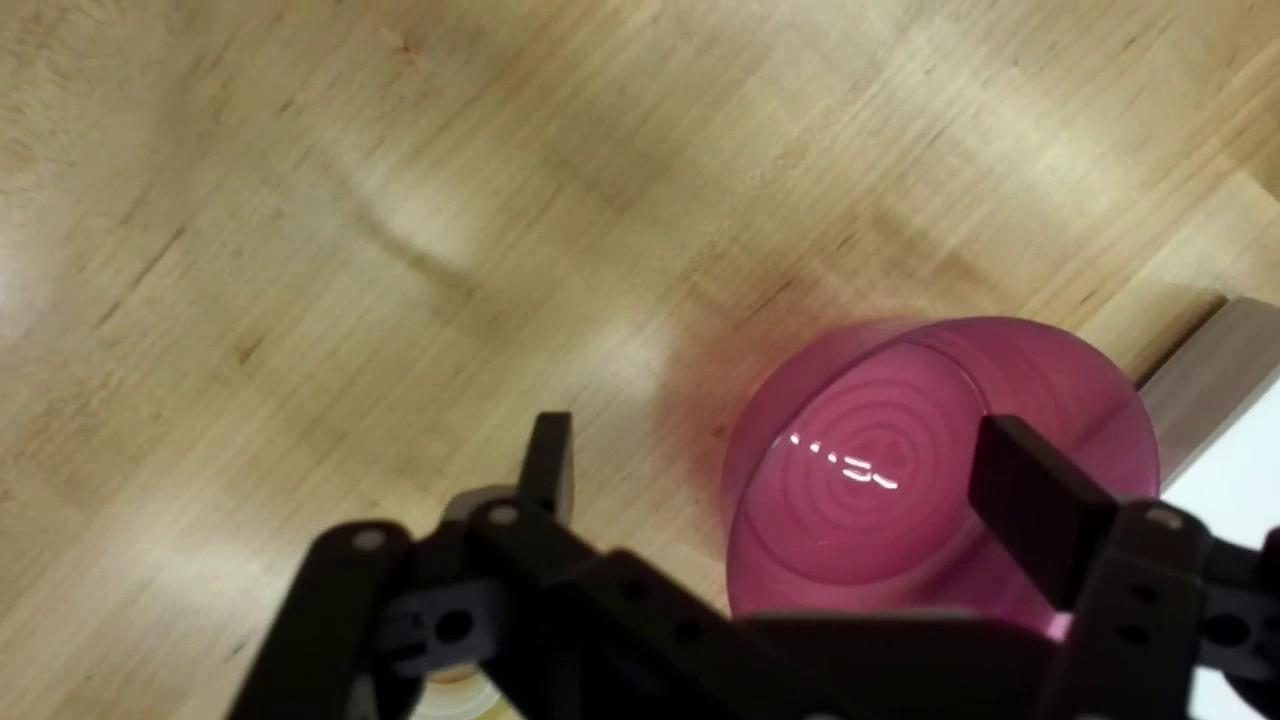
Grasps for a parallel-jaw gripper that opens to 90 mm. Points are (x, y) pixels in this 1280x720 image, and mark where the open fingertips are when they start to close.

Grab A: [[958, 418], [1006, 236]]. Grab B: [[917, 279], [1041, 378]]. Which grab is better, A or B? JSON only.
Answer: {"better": "A", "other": "finger_hits_object"}

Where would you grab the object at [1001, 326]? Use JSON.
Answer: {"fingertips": [[901, 370], [912, 263]]}

